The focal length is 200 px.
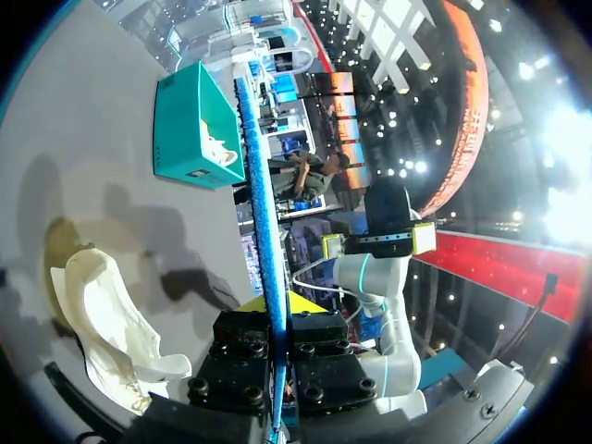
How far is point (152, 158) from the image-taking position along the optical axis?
362 millimetres

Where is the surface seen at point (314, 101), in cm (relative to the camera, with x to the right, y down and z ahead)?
(80.8, -404.3, 566.8)

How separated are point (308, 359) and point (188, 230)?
0.535 meters

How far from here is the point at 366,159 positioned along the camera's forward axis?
19.735 feet

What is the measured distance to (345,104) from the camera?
566.2cm

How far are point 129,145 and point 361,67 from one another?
24.289 ft

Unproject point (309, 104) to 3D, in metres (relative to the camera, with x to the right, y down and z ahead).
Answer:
(0.649, -3.895, 5.702)

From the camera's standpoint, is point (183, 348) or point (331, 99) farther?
point (331, 99)

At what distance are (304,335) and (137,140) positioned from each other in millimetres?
470

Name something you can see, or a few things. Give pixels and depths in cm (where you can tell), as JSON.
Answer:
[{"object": "insole", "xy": [264, 230], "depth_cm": 6.3}, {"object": "shoe", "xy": [102, 324]}]

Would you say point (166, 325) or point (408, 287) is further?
point (408, 287)

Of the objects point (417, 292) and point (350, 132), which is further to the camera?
point (350, 132)

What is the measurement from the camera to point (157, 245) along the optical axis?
1.168 feet

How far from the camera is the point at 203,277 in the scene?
53.5 cm

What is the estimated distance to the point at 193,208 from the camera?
0.554m

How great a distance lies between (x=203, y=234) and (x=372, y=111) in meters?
6.690

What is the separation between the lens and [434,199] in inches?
147.39

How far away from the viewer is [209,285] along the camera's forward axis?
55.4 cm
